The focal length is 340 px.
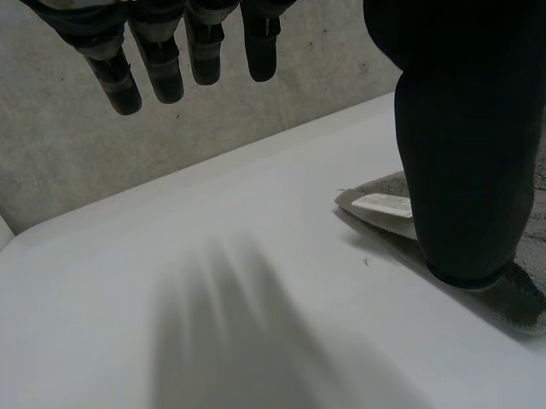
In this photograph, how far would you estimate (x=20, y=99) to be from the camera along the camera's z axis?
0.561m

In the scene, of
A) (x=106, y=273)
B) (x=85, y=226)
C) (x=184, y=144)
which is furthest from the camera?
(x=184, y=144)

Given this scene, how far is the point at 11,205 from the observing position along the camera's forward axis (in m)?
0.604

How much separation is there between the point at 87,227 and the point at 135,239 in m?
0.155

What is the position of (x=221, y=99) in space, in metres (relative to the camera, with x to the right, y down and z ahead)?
(-0.104, -0.216, 0.667)

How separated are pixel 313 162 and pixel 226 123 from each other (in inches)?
9.92

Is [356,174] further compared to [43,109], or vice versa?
[43,109]

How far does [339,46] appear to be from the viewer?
712mm

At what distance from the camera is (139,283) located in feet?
1.103

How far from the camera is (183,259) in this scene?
13.57 inches

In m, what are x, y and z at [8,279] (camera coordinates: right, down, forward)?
(-0.354, 0.097, 0.444)

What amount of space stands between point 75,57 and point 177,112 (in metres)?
0.186

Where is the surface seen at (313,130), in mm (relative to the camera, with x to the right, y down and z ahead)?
(80, -154, 671)

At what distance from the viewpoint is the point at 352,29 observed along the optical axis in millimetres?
709

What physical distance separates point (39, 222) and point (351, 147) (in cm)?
58.4

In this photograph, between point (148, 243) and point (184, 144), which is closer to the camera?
point (148, 243)

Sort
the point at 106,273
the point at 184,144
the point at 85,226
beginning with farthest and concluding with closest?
the point at 184,144
the point at 85,226
the point at 106,273

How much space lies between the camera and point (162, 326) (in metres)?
0.264

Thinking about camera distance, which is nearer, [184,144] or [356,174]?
[356,174]

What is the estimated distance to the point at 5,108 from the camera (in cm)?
55.8

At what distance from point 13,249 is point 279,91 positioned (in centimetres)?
55.9

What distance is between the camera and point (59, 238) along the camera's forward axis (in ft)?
1.734

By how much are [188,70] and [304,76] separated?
0.240 metres
